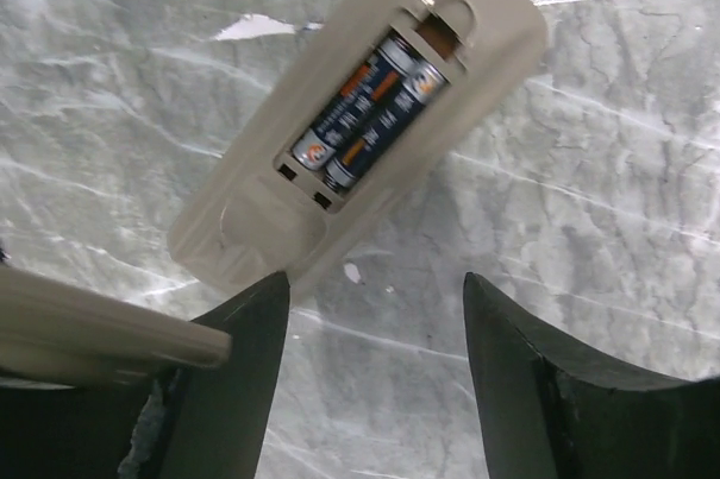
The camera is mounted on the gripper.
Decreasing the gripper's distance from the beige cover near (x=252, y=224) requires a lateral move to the left.
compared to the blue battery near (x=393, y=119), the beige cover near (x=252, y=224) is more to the left in this shot.
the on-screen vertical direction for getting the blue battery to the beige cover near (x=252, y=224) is down
